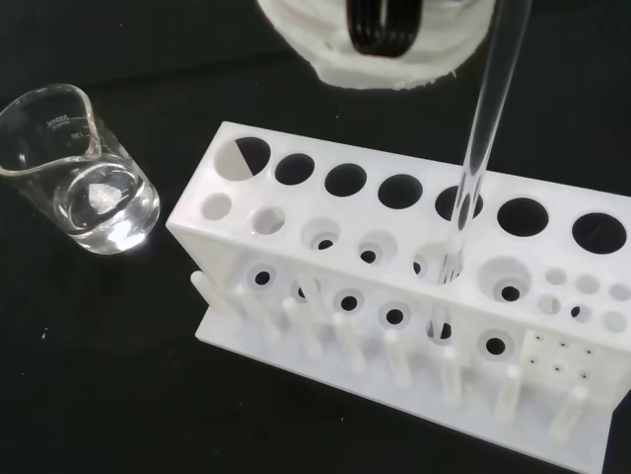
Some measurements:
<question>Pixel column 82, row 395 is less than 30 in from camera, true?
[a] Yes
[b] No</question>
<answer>a</answer>
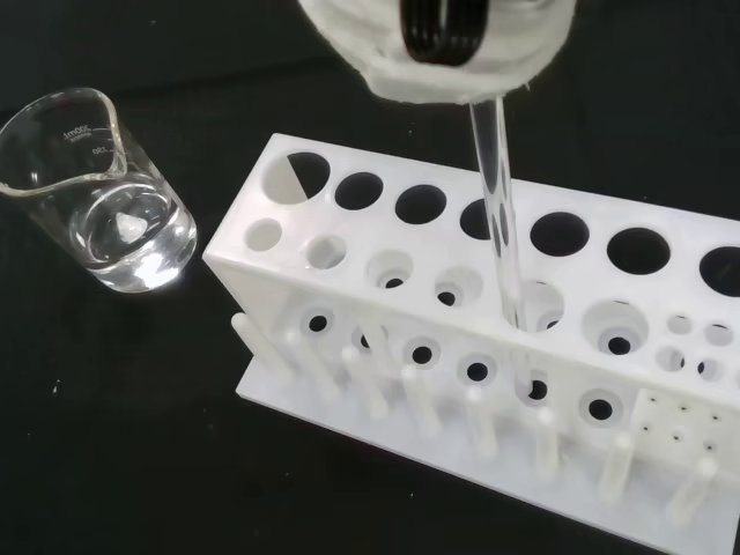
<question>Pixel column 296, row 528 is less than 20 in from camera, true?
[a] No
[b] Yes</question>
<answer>b</answer>
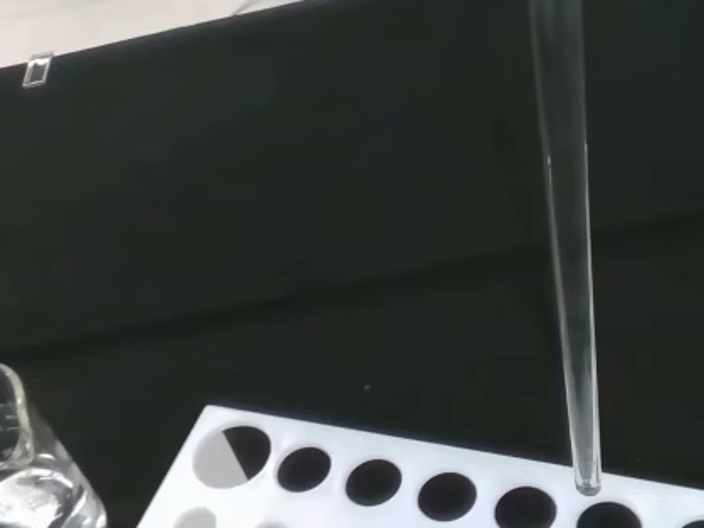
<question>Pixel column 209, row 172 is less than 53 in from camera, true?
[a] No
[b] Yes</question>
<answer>b</answer>
